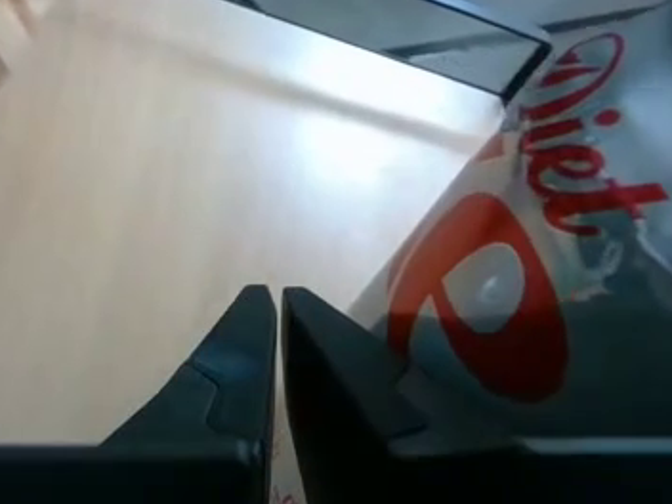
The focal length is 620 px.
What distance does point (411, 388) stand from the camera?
0.07 meters

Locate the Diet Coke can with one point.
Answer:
[579,237]

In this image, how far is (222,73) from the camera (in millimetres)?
228

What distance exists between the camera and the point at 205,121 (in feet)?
0.68

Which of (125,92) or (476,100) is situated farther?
(476,100)

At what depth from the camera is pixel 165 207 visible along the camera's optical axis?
179mm

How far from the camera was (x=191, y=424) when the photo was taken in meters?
0.06

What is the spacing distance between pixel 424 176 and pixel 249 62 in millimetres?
81

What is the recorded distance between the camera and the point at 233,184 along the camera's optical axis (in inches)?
7.71

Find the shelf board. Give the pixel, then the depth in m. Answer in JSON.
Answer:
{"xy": [161, 161], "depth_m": 0.189}

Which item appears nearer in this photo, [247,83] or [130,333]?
[130,333]

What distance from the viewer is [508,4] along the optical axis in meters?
2.91

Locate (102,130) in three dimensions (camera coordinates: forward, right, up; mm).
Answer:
(186, -74, 38)

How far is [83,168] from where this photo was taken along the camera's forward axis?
6.83 inches

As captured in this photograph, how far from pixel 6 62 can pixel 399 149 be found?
29.3cm

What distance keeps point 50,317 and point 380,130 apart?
0.486ft

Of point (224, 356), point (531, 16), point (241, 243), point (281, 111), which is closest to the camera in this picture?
point (224, 356)

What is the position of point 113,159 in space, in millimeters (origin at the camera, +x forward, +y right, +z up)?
(181, -68, 28)
